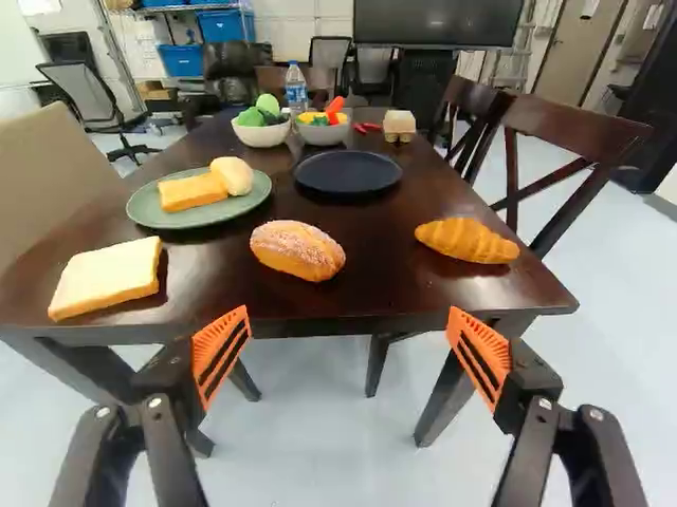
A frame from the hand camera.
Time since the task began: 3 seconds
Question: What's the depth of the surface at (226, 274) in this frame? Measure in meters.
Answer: about 0.337 metres

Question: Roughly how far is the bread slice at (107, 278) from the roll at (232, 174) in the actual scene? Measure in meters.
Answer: about 0.261 metres

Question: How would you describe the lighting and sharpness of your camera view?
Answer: The scene is brightly lit, but the image is a little soft.

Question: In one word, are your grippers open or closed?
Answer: Open

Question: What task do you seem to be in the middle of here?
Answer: Sorting bread onto plates

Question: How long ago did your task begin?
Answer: Your task began 3 seconds ago.

